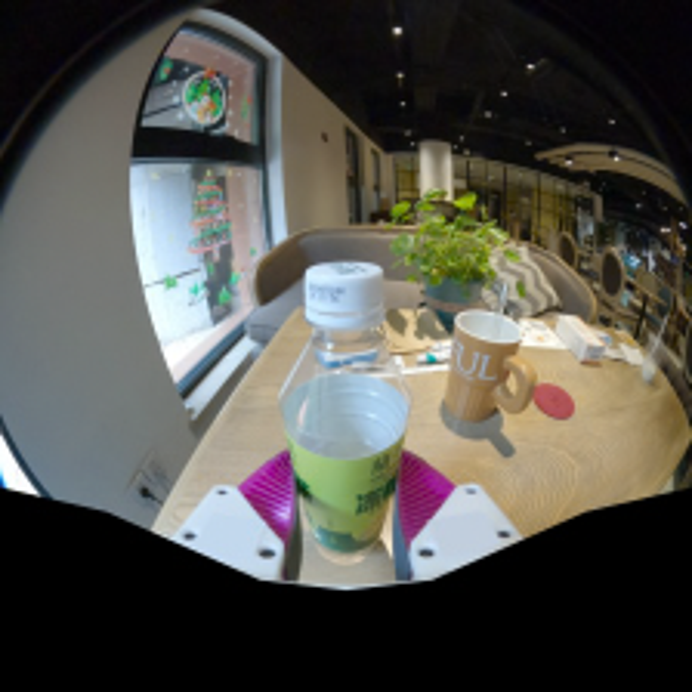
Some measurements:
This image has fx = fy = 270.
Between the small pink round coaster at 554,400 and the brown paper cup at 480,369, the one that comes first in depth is the brown paper cup.
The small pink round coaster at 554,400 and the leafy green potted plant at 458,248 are thirty-three centimetres apart.
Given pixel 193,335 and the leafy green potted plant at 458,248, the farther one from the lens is pixel 193,335.
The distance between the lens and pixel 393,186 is five hundred forty-one centimetres.
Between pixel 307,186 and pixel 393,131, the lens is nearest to pixel 307,186.
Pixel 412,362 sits forty-six centimetres from the camera.
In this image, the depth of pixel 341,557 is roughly fifteen centimetres.
